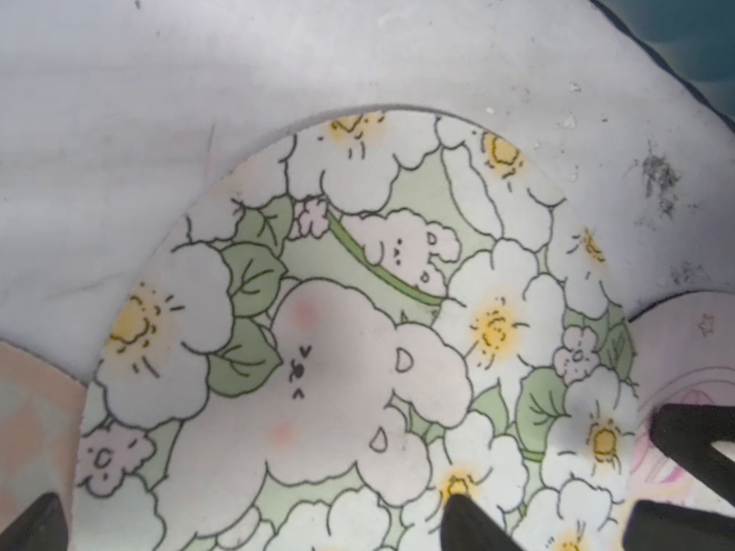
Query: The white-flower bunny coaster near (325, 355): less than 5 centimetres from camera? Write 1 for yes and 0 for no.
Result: 0
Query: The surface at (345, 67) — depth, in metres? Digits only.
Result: 0.118
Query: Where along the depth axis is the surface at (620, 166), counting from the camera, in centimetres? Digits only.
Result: 17.4
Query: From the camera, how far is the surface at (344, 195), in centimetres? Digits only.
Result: 12.0
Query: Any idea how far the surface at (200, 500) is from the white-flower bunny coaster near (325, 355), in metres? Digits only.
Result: 0.046
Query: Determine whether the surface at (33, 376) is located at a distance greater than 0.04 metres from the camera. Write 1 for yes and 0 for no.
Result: 1
